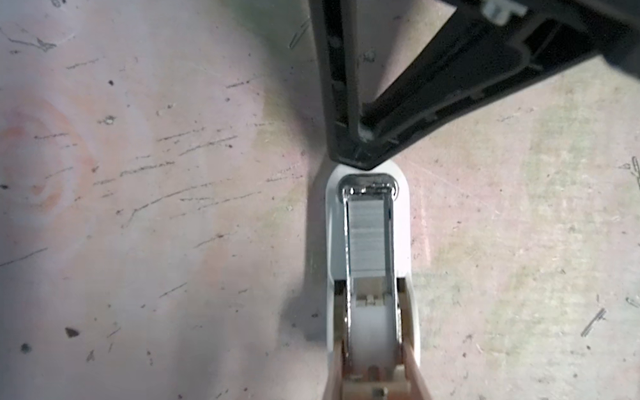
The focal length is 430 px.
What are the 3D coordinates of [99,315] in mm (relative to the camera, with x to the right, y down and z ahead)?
(-70, 35, 153)

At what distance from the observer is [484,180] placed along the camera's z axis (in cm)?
14.5

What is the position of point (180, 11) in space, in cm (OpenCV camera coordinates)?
(-4.5, -5.8, 14.7)

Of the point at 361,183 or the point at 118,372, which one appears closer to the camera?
the point at 361,183

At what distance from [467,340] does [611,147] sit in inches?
3.28

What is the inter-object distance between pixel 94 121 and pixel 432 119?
0.11 m

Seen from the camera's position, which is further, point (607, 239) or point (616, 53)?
point (607, 239)

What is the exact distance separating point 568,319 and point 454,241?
0.05 meters

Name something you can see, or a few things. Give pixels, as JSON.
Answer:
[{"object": "stapler", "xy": [370, 273]}]

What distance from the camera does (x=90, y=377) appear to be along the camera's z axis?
15.5cm

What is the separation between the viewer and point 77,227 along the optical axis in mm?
152

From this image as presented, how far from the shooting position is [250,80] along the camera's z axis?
0.482 feet

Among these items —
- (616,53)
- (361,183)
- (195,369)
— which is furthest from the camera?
(195,369)

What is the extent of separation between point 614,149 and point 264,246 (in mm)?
128

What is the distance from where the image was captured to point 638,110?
0.464 ft

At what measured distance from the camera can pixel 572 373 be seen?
5.83 inches

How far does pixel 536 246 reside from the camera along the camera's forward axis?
146mm

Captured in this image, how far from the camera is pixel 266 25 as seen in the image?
146 millimetres
